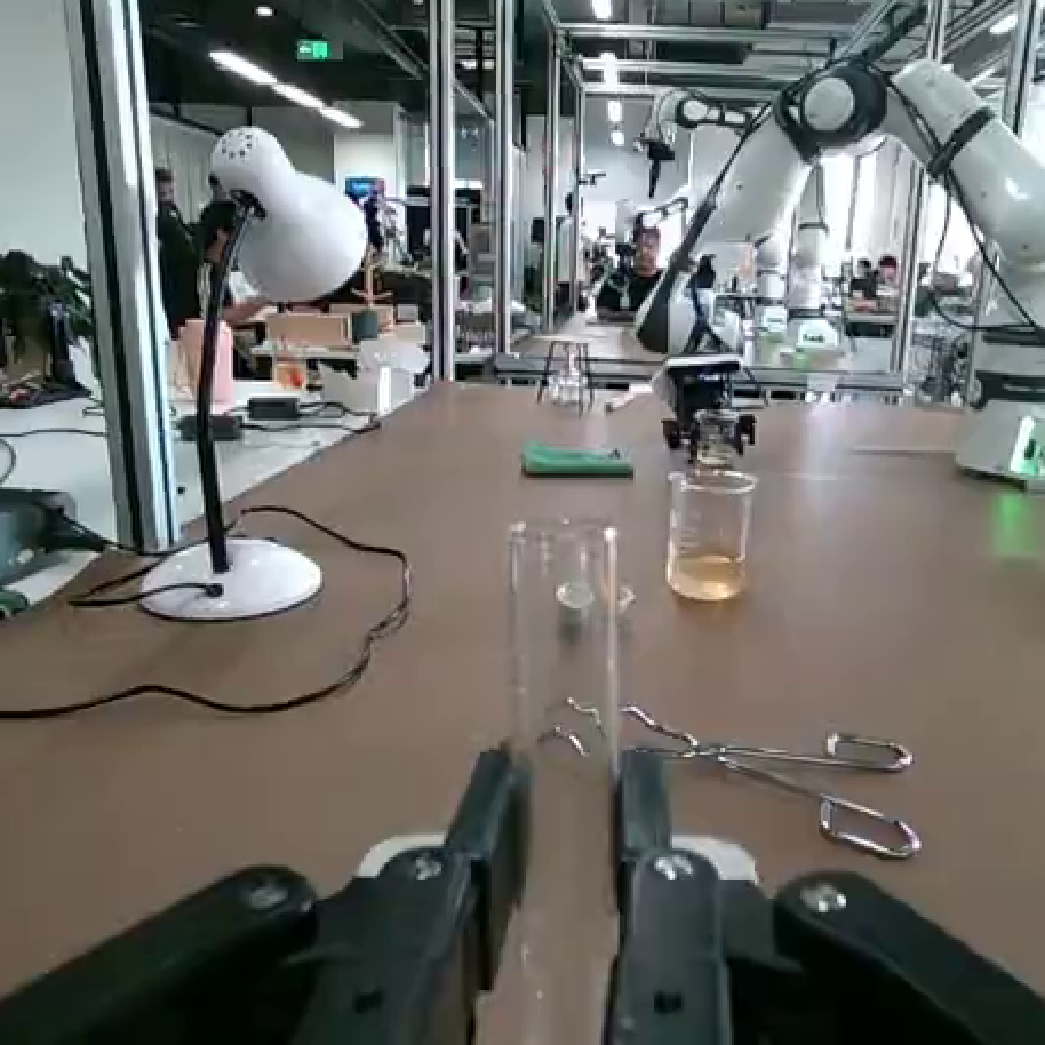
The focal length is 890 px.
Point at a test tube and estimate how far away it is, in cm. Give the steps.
Pixel: (563, 563)
Opposite edges: (529, 783), (613, 783)
Size in the image = 613 - 529 = 84 px
Real size ≈ 1.3 cm
Depth = focal length × real size / size in the image = 890 × 1.3 / 84 = 13.8 cm
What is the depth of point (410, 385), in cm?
180.4
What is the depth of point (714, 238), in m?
1.417
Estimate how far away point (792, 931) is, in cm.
10.1
